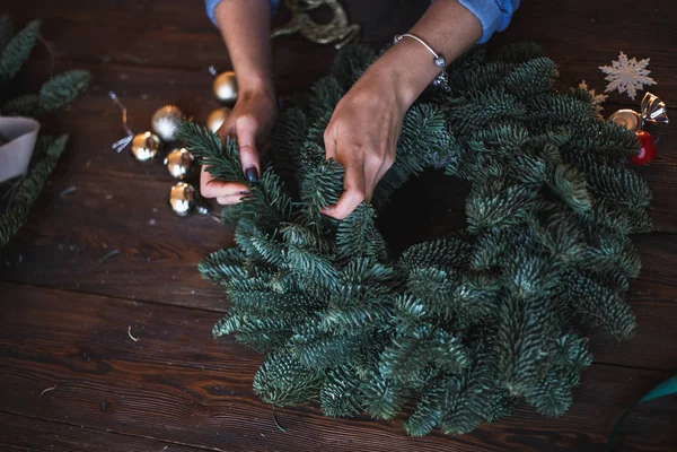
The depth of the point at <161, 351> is 77.3 cm.
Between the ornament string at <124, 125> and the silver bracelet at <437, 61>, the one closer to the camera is the silver bracelet.
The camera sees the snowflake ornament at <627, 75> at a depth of 79.5 cm.
